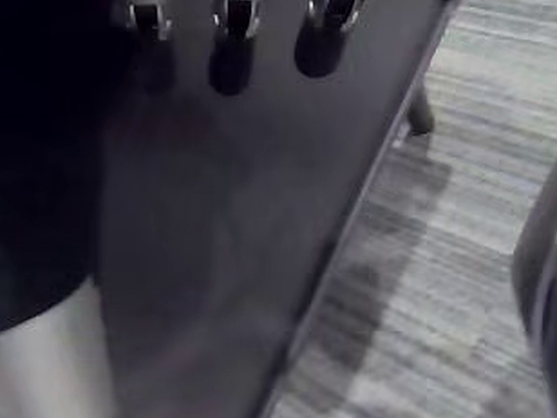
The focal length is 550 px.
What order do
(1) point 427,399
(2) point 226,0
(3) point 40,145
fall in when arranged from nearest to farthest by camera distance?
(3) point 40,145 < (2) point 226,0 < (1) point 427,399

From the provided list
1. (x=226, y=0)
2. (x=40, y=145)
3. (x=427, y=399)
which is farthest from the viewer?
(x=427, y=399)

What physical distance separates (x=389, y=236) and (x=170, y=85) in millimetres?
519

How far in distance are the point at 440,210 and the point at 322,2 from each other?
1.708 feet

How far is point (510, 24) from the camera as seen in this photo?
63.9 centimetres

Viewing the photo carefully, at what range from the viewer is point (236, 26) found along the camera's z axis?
0.153m

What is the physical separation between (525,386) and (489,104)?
0.949ft

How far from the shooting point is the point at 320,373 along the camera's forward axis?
65.0cm

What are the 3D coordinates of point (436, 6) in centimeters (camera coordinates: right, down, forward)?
(8.8, -11.6, 33.2)

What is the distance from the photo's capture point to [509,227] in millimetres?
604

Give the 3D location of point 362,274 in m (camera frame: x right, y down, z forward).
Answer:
(0.093, 0.074, 0.651)

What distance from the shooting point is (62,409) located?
0.071 m

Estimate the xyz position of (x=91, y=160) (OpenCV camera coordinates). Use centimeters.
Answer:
(-2.3, -0.6, 6.5)

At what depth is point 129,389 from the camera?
204 mm

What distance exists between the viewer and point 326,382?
645mm

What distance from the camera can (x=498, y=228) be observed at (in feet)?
1.993

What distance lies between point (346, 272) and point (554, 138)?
9.78 inches

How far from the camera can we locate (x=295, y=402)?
2.148 ft

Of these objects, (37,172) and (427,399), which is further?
(427,399)

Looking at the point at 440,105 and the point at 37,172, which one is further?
the point at 440,105

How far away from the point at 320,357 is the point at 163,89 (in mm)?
547

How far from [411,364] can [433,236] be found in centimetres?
14.0

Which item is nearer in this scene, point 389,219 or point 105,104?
point 105,104
